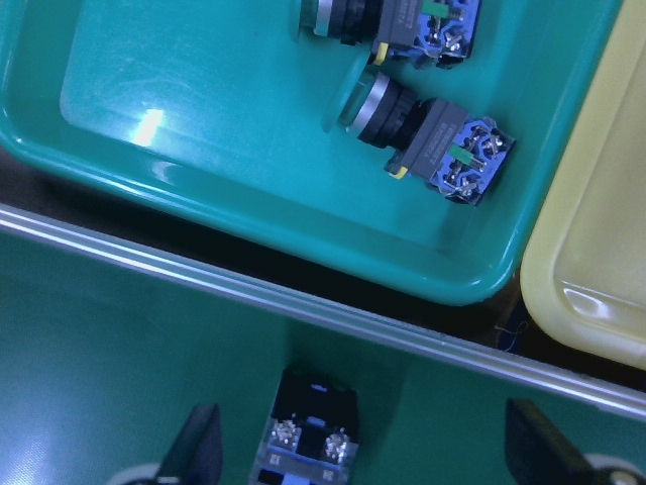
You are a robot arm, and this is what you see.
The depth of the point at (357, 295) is 24.0 centimeters.
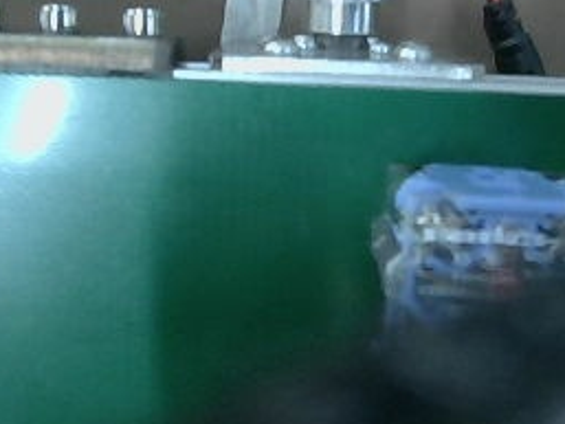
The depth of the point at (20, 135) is 17.6 centimeters.
